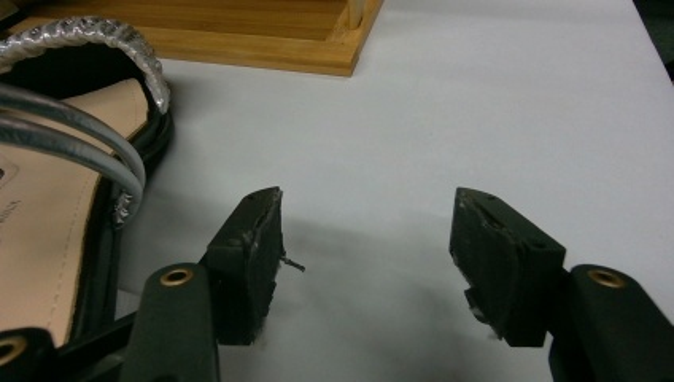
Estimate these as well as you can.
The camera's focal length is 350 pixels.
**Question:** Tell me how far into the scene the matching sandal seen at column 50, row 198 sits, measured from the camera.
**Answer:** 4.1 inches.

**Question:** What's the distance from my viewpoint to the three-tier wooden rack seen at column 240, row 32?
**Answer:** 8.9 inches.

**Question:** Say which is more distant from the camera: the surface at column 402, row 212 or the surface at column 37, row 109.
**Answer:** The surface at column 402, row 212.

